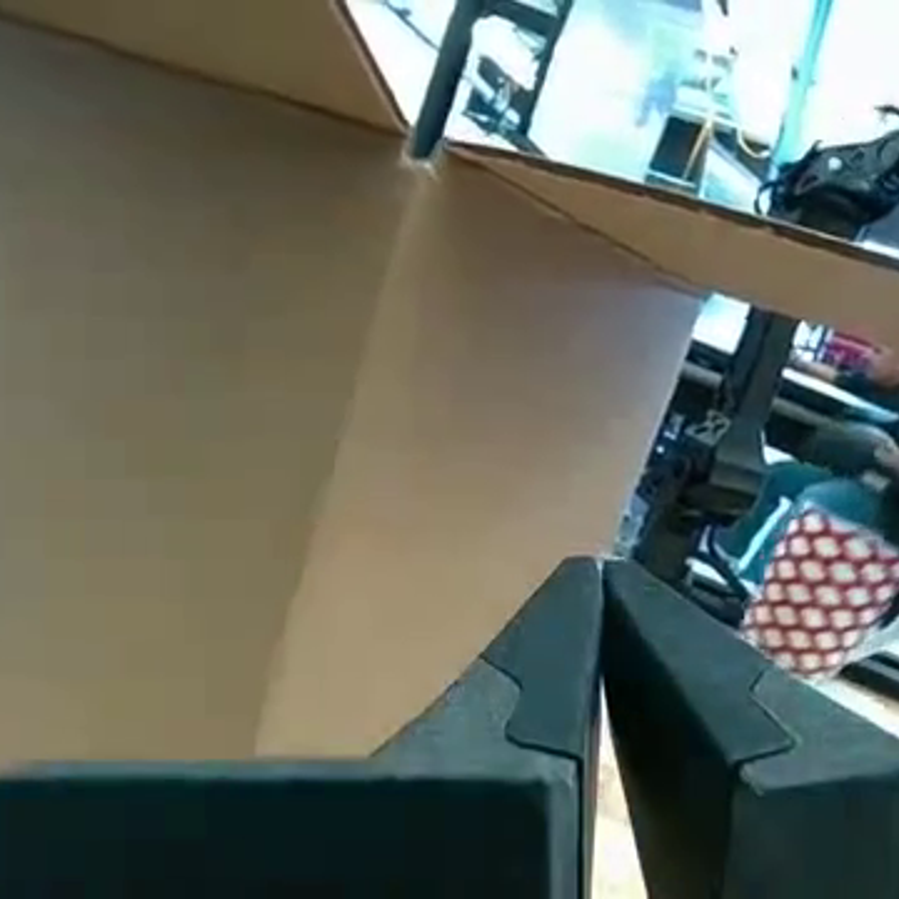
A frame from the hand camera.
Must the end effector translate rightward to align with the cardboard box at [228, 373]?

No.

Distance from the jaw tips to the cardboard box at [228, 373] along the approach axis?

Approx. 5 inches.

